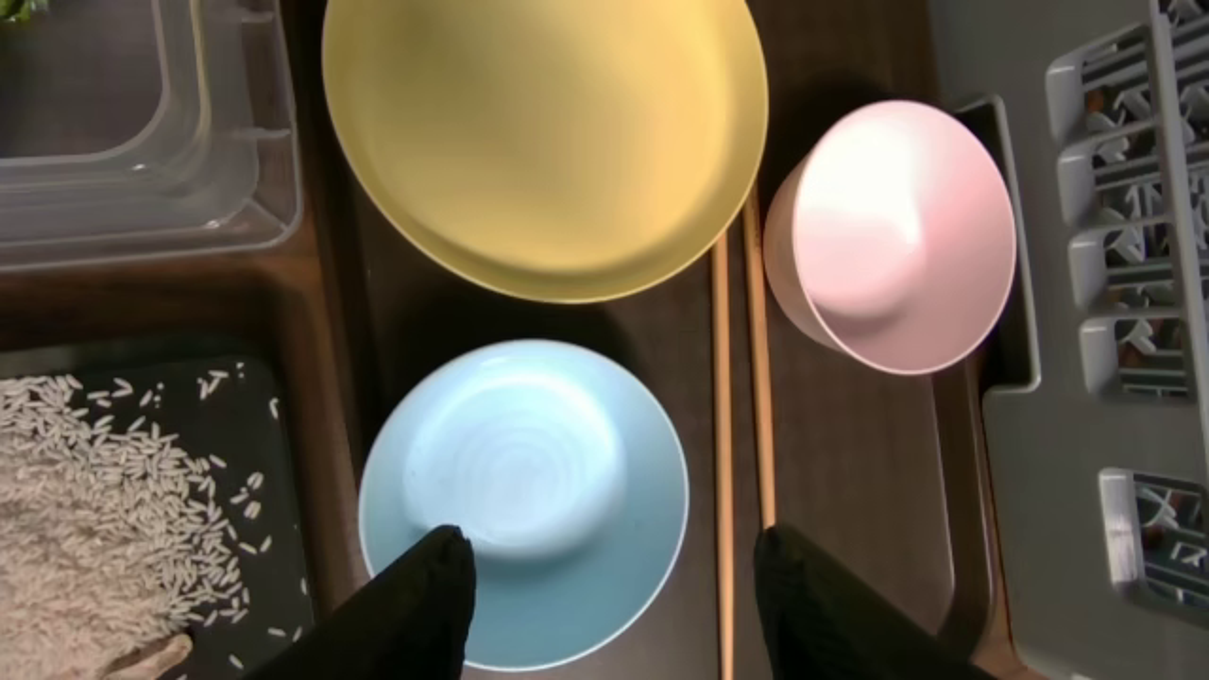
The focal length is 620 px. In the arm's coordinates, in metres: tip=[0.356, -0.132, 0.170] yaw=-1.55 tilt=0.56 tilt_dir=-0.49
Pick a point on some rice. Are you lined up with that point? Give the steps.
Rice: at (119, 560)
Where the gripper would land: (488, 430)
Gap right in the image ≈ -0.133 m
Gap up in the image ≈ -0.043 m
Image right, in the arm's axes = (cos(yaw), sin(yaw)) = (cos(-1.55), sin(-1.55)) = (0.021, -1.000)
Image up, in the arm's axes = (-sin(yaw), cos(yaw)) = (1.000, 0.021)
Move = gap right * image right + gap up * image up = -0.133 * (0.021, -1.000) + (-0.043) * (1.000, 0.021) = (-0.046, 0.132) m
New position = tip + move = (0.356, -0.132) + (-0.046, 0.132) = (0.310, 0.000) m
Length of the move = sqrt((-0.046)^2 + 0.132^2) = 0.140 m
Lined up (within 0.02 m)? 0.140 >= 0.02, so no
